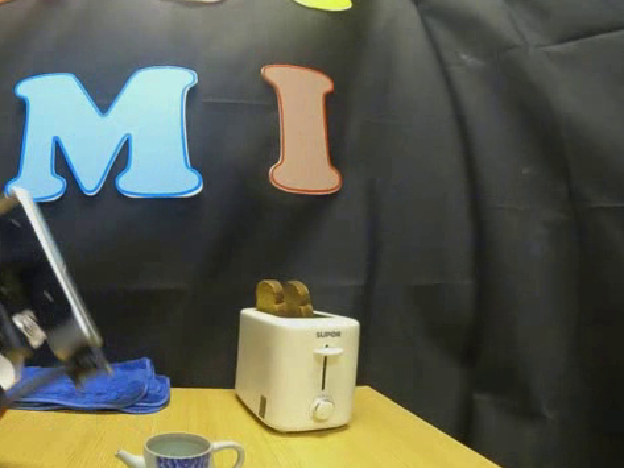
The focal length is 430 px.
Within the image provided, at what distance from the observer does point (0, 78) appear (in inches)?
24.97

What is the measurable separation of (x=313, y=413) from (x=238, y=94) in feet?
2.184

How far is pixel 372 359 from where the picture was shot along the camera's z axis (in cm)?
82.6

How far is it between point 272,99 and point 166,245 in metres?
0.406

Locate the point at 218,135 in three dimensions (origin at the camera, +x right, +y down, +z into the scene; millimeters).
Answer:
(-164, -215, 776)

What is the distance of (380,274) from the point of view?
2.813 ft

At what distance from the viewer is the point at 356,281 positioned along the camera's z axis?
838 mm

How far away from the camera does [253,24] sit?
2.834 ft

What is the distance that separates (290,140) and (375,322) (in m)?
0.434

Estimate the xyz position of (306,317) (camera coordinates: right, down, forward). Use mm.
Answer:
(-5, 133, 603)

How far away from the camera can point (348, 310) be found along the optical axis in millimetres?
822

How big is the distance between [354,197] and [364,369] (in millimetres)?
388

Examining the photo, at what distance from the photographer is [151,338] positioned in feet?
2.205

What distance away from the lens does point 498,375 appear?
697mm

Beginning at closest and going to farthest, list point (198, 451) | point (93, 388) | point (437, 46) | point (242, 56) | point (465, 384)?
point (198, 451), point (93, 388), point (465, 384), point (242, 56), point (437, 46)

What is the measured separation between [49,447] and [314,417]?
0.335m

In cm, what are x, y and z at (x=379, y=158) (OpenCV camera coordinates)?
(15.4, -18.3, 90.8)

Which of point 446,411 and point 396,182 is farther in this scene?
point 396,182

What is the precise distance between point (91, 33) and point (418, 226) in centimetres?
80.2

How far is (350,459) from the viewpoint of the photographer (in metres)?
0.432

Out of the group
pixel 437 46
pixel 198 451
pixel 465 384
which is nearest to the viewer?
pixel 198 451

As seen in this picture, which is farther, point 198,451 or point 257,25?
point 257,25

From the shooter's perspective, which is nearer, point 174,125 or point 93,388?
point 93,388
